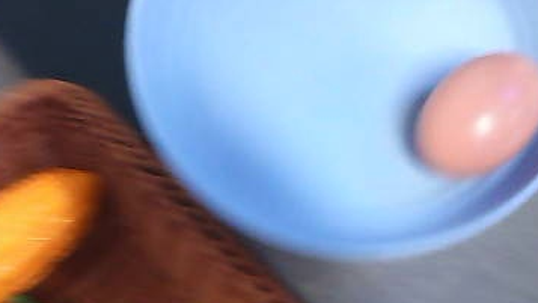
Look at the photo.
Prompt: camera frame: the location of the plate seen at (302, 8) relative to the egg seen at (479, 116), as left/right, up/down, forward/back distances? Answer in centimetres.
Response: left 7 cm, up 6 cm, forward 4 cm

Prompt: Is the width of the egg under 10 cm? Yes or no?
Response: yes

